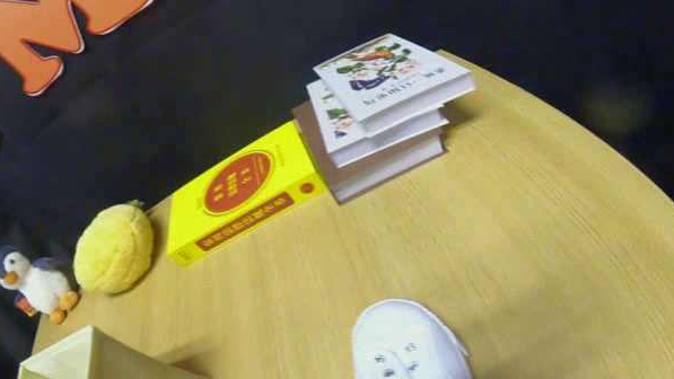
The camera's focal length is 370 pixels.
The yellow book @ [244, 190] and the yellow plush ball @ [114, 248] sit about 24.0cm from each other.
The real-world distance between the pale wooden table @ [560, 266] and the spot at pixel [500, 335] is approximately 9.4cm.
Of the pair the pale wooden table @ [560, 266] and the yellow plush ball @ [114, 248], the one farther out is the yellow plush ball.
The depth at the spot at pixel [248, 12] is 61.4cm.
Along the camera's viewing axis, the white canvas low-top shoe @ [412, 363] is 23.6cm out.
